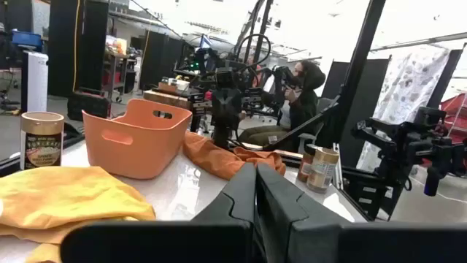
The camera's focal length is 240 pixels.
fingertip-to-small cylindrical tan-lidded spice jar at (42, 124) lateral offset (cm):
33.5 left
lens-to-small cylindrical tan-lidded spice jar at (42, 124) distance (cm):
39.4
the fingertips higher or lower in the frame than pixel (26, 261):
higher
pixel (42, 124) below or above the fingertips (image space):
above
